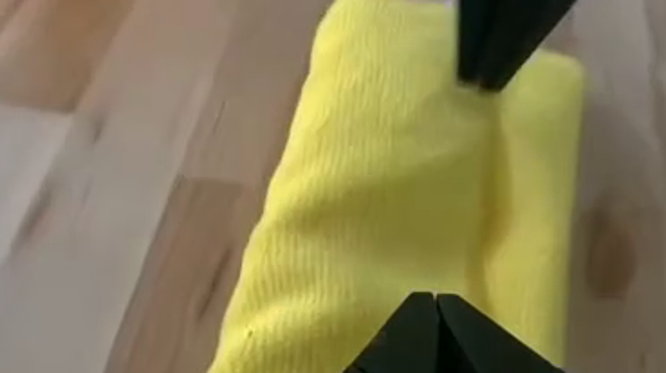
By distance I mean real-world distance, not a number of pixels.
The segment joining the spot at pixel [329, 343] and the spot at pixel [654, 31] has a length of 21 centimeters.
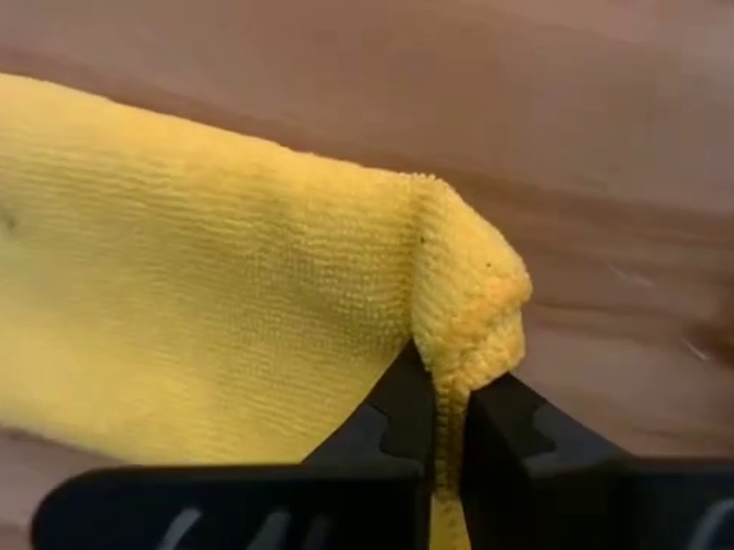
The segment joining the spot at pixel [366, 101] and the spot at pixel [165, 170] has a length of 5 centimeters.
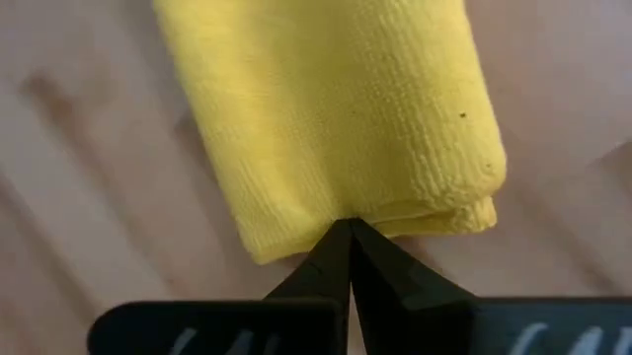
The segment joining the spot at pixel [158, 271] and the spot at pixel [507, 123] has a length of 14 centimeters.
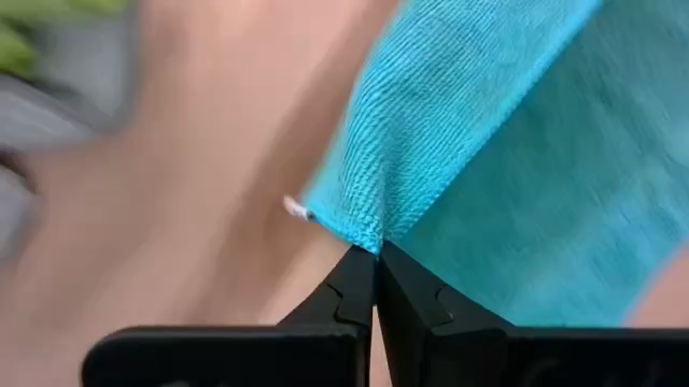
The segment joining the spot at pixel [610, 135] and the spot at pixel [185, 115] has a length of 23 centimeters.
